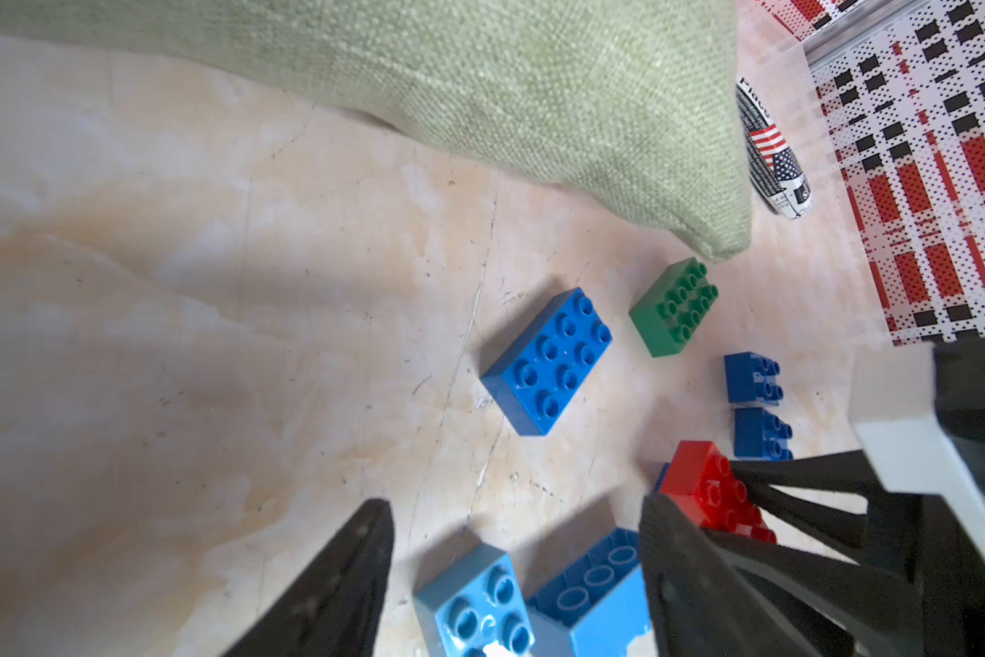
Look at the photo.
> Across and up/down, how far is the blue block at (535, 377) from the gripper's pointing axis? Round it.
right: 1 centimetre / down: 3 centimetres
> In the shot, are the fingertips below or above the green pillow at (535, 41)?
below
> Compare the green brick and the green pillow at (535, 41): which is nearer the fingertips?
the green pillow
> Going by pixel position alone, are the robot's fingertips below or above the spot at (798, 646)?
above
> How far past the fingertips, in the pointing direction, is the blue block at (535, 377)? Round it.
8 centimetres
